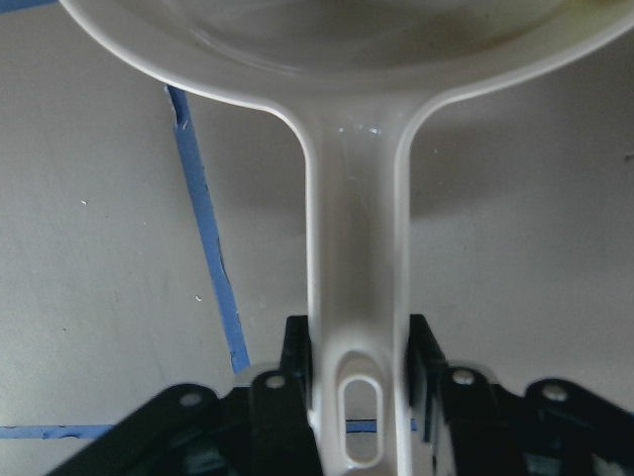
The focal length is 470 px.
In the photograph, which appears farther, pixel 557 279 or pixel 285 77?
pixel 557 279

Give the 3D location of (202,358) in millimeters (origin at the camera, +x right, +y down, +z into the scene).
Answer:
(-65, 68, 267)

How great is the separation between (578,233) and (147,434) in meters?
0.202

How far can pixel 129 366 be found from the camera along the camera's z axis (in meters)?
0.276

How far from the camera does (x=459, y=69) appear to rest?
16.7 centimetres

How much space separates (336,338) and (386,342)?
0.053ft

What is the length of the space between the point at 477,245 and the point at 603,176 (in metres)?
0.061

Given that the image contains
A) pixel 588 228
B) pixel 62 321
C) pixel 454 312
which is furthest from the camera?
pixel 62 321

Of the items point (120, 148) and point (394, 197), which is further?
point (120, 148)

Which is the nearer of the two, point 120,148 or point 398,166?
point 398,166

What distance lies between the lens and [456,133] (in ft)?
0.682

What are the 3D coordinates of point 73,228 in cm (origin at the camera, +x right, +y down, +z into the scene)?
(-12.8, -0.5, 24.9)

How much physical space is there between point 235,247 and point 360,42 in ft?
0.374

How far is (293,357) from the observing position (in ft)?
0.429

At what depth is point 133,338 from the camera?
10.58 inches

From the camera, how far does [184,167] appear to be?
9.04 inches

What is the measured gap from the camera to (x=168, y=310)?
259 mm

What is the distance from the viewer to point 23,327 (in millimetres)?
276

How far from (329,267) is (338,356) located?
0.097 feet

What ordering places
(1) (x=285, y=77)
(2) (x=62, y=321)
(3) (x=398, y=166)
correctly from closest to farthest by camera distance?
(3) (x=398, y=166), (1) (x=285, y=77), (2) (x=62, y=321)

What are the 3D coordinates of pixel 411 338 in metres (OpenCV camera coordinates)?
(0.029, 0.030, 0.144)

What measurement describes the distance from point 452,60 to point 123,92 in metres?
0.148

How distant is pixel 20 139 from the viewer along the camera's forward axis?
23.5 cm
